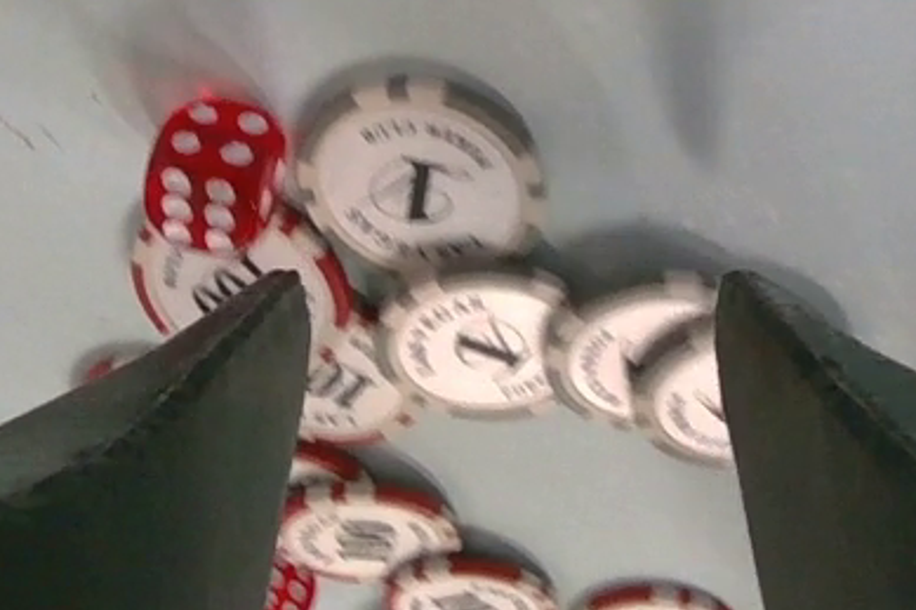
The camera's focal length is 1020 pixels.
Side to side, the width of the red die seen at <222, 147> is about 18 millimetres.
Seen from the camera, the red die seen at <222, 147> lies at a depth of 150 millimetres.
